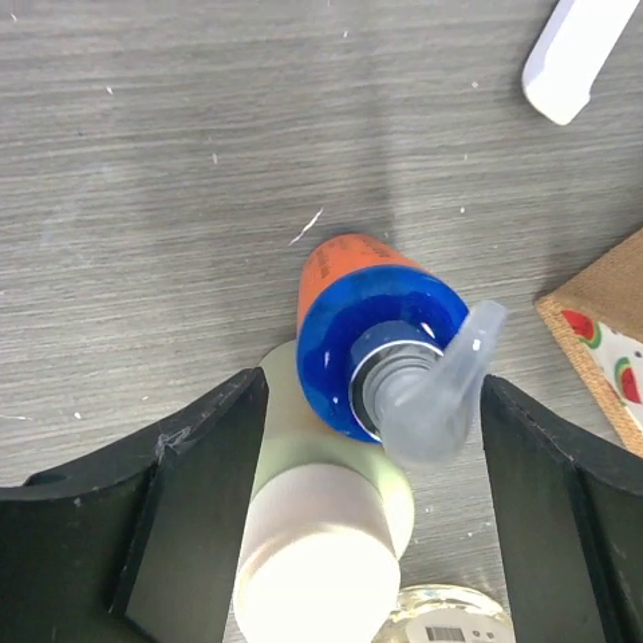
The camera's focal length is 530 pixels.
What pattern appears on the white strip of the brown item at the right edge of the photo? Red and green watermelon slices
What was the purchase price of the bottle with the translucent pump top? The photo does not show the price of the bottle, so it cannot be determined.
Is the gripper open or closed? The gripper is open, with its two dark fingers spread apart.
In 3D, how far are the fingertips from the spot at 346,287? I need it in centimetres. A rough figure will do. 3 cm
